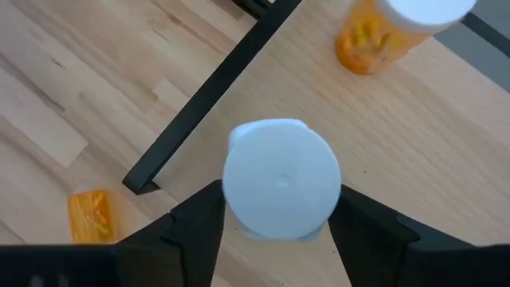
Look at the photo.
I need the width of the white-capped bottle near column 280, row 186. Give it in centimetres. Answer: roughly 3.8 cm
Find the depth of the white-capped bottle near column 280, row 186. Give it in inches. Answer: The depth is 3.2 in.
